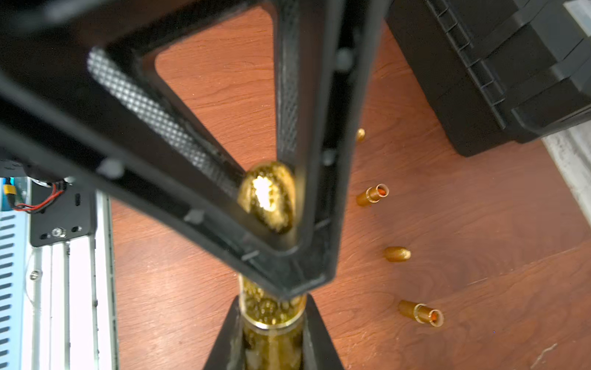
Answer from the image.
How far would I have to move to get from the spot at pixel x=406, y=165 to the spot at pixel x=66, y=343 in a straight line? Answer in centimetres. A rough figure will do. The actual distance between the spot at pixel x=406, y=165 and the spot at pixel x=66, y=343 is close to 49 centimetres.
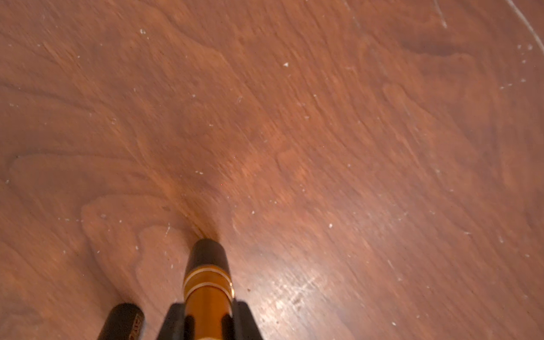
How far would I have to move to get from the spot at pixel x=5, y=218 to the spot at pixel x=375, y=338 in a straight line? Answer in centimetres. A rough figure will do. The actual distance between the spot at pixel x=5, y=218 and the spot at pixel x=375, y=338 is close to 21 centimetres.
